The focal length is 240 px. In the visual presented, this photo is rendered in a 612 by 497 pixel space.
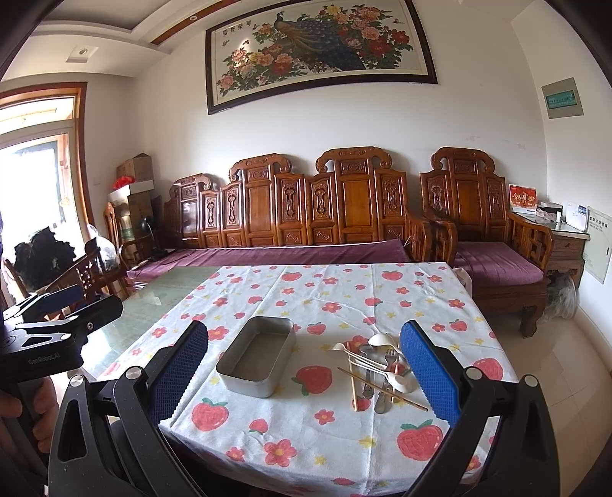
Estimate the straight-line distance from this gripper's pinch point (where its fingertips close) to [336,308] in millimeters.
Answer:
562

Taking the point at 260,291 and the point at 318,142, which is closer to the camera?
the point at 260,291

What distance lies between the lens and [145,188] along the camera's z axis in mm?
1796

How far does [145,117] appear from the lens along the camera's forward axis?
174.1 cm

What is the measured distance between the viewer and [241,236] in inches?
69.77

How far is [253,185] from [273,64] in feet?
3.293

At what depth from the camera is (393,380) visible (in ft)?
1.253

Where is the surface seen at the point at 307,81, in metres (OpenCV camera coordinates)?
(0.021, -1.267, 1.347)

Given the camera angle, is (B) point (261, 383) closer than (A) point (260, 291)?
Yes

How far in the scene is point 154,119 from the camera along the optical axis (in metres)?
1.732

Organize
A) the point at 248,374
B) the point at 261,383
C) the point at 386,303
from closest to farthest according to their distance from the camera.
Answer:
1. the point at 261,383
2. the point at 248,374
3. the point at 386,303

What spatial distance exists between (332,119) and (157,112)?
5.834 feet

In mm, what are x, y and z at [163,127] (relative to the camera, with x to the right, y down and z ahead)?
(-1391, -1279, 1746)

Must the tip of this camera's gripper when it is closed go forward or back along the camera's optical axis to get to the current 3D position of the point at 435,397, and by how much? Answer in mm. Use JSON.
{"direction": "back", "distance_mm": 57}

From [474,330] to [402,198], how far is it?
1142 mm

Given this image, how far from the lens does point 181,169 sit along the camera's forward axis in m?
1.856

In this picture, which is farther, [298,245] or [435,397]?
[298,245]

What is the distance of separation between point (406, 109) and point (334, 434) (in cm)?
175.5

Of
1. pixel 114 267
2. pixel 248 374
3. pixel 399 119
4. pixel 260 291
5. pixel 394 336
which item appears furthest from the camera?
pixel 114 267

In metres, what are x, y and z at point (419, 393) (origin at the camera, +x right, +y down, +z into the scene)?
(0.216, 0.255, 0.350)

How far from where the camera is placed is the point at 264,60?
1.333 meters

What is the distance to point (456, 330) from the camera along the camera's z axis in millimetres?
484

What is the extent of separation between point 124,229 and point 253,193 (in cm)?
131.4

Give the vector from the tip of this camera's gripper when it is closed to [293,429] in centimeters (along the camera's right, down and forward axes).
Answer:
(-2.0, 25.8, 19.6)

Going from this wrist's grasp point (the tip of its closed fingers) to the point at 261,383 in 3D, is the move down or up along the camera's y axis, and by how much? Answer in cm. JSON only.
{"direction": "down", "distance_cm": 19.1}

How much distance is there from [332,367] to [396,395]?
0.153 metres

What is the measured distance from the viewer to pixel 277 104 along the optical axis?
1.475 m
